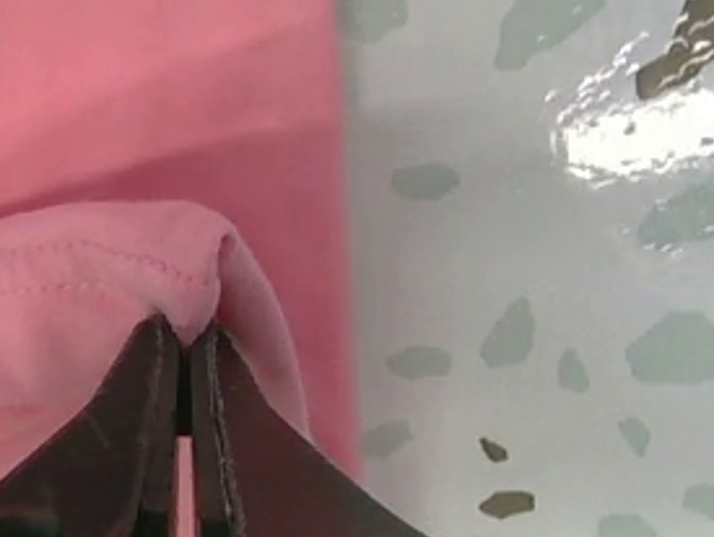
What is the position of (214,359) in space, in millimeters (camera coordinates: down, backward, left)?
(11, -125, 18)

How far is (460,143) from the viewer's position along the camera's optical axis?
0.594 ft

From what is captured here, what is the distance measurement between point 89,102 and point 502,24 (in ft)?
0.236

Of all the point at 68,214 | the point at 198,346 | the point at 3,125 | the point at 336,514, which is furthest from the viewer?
the point at 3,125

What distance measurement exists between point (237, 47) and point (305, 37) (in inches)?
0.46

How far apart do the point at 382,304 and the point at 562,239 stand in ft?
0.111

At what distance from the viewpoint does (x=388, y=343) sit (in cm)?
19.7

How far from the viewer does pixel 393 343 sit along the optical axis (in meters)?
0.197

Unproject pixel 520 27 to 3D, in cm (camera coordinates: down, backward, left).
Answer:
(-4.0, -17.3, -2.6)

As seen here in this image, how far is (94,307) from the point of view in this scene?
150 millimetres

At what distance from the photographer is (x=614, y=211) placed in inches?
7.26

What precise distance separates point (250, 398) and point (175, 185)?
0.255 ft

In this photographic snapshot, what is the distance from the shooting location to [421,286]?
192mm

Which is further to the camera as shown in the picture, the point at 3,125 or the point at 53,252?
the point at 3,125

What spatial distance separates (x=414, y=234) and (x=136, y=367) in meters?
0.078

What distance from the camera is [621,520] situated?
208 millimetres

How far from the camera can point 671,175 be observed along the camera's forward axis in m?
0.181

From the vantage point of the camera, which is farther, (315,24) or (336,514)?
(315,24)

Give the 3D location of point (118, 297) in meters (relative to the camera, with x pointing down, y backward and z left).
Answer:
(0.004, -0.147, 0.035)

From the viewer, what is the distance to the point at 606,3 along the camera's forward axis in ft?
0.560

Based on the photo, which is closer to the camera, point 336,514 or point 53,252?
point 336,514

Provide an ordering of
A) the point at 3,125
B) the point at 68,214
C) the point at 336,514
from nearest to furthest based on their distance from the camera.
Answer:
the point at 336,514, the point at 68,214, the point at 3,125

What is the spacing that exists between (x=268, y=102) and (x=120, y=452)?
95mm
